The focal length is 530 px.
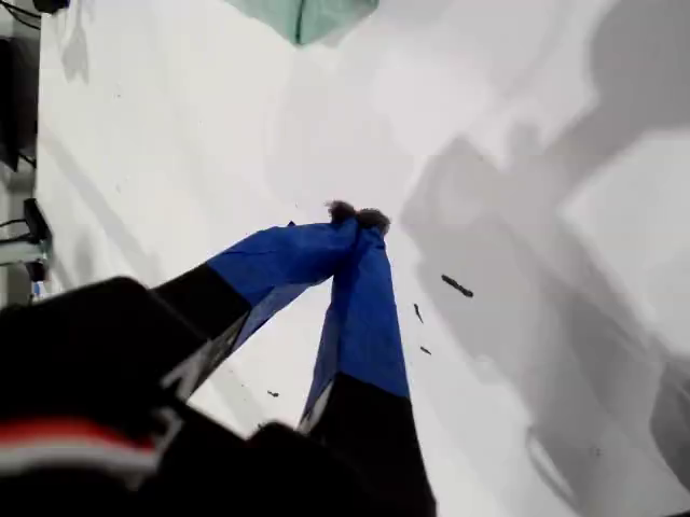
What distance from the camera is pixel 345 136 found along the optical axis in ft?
0.820

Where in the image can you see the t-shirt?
(307, 12)

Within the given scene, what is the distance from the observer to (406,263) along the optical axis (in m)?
0.232

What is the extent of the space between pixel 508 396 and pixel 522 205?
0.074 metres

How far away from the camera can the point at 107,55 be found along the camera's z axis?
427mm

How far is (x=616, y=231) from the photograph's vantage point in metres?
0.169

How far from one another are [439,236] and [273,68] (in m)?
0.134

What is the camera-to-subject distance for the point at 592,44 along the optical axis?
0.553 ft

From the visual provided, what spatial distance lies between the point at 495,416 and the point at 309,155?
151 millimetres

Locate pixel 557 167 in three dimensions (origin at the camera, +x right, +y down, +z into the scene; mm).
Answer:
(73, -31, 180)

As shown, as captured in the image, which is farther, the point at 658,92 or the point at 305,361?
the point at 305,361

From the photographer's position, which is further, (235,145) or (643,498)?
(235,145)

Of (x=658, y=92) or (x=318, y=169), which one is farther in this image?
(x=318, y=169)

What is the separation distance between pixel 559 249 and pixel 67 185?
20.18 inches

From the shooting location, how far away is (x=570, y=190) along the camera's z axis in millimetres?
178

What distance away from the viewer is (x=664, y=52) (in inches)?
6.09

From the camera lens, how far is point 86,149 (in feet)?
1.613

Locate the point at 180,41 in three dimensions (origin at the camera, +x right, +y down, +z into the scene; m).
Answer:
(-0.103, -0.139, 0.341)
